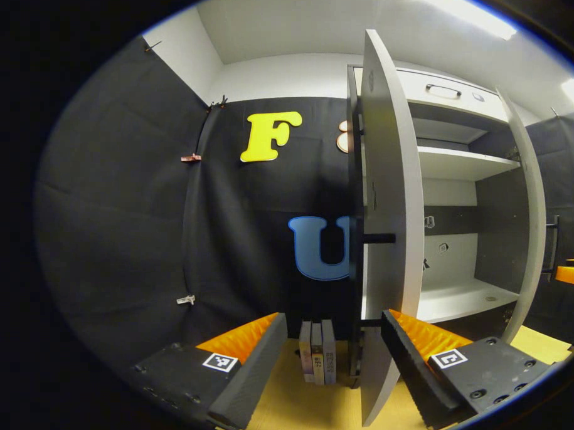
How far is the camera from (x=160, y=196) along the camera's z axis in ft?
2.32

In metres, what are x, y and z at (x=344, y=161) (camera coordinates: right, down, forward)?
(0.255, -0.284, 0.868)

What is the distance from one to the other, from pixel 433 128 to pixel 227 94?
1143mm

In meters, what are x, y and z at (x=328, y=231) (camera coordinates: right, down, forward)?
(0.177, 0.082, 0.849)

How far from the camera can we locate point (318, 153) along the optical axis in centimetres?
88.4

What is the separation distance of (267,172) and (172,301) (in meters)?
0.79

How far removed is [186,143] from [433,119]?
100.9 centimetres

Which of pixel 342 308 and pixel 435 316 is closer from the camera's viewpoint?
pixel 435 316

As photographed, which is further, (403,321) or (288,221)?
(288,221)

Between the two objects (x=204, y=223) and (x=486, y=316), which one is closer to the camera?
(x=486, y=316)

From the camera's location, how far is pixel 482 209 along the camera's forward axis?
48.0cm

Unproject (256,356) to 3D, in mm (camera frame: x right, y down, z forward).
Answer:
(-22, 85, 82)

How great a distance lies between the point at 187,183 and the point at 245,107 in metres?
0.55

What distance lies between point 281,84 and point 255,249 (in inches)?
42.03

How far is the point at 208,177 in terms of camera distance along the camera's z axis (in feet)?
2.96

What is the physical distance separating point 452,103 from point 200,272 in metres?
1.20

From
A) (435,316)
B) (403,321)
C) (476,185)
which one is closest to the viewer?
(403,321)

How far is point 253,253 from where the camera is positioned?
86.5 cm

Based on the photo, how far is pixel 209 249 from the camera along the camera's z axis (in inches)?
34.31

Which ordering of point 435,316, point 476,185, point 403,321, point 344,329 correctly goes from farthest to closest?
point 344,329
point 476,185
point 435,316
point 403,321

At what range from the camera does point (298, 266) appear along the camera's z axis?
84.7cm

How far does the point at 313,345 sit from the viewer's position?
45.1 centimetres

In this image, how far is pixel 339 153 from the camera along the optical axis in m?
0.87
